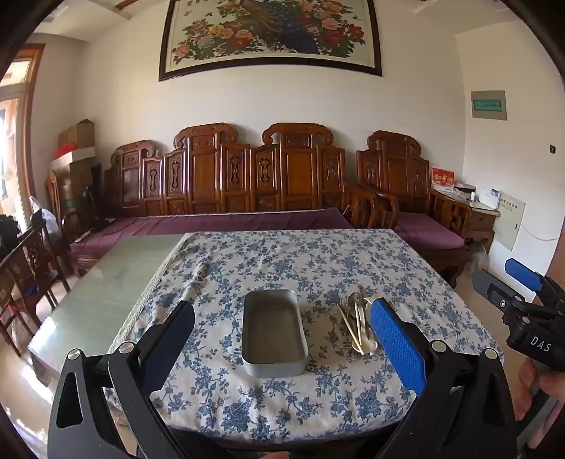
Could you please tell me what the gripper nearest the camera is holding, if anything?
Nothing, it's empty

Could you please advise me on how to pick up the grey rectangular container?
Grip it by its rim

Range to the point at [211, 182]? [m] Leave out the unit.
1.52

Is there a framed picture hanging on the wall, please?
Yes, there is

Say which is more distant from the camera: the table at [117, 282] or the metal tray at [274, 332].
table

